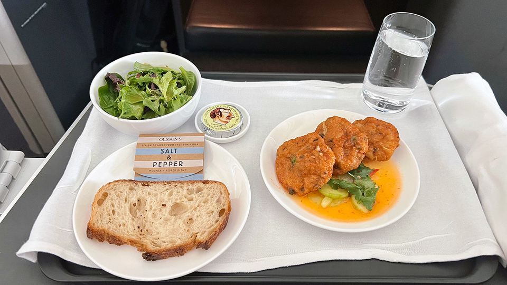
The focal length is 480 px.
What's the 3D distance the clear drinking glass located at (x=396, y=61) to the spot at pixel (x=285, y=106) (centimetres)?
13.5 cm
Estimate how far the white dinner plate located at (x=129, y=254) lies from the slice of sourdough bread located at (x=160, y=216) in the physical scene. In centimetres, please.
4.3 cm
Please estimate how far the white salad bowl located at (x=152, y=122) lies from the spot at pixel (x=313, y=211). In centimetres, please.
18.6 cm
please estimate depth for the white dinner plate located at (x=129, y=254)
In centimetres, please.
42.2 cm
Distance between the spot at pixel (x=375, y=203) and the spot at pixel (x=63, y=199) please
In centimetres, please.
29.7 cm
